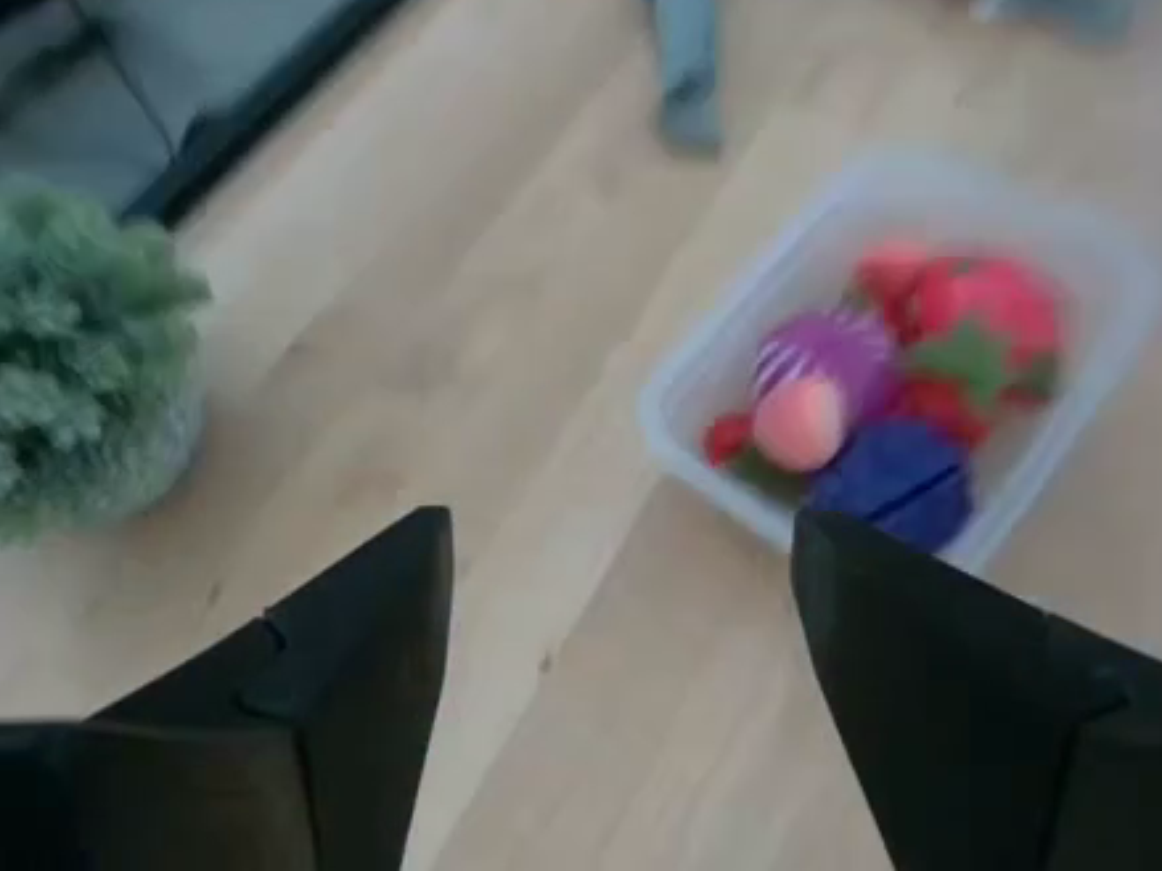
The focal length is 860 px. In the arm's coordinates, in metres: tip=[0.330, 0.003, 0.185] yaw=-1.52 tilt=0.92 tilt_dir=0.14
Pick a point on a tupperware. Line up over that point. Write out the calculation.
Tupperware: at (943, 189)
Where the gripper would land: (661, 786)
Error right in the picture ≈ 0.126 m
Error up in the picture ≈ 0.208 m
Picture right, in the arm's axes = (cos(yaw), sin(yaw)) = (cos(-1.52), sin(-1.52)) = (0.051, -0.999)
Picture up, in the arm's axes = (-sin(yaw), cos(yaw)) = (0.999, 0.051)
Move = error right × picture right + error up × picture up = 0.126 × (0.051, -0.999) + 0.208 × (0.999, 0.051) = (0.214, -0.115) m
New position = tip + move = (0.330, 0.003) + (0.214, -0.115) = (0.544, -0.112) m
Distance to move = √(0.214² + (-0.115)²) = 0.243 m
Lined up before moving (within 0.02 m)? 0.243 ≥ 0.02, so no
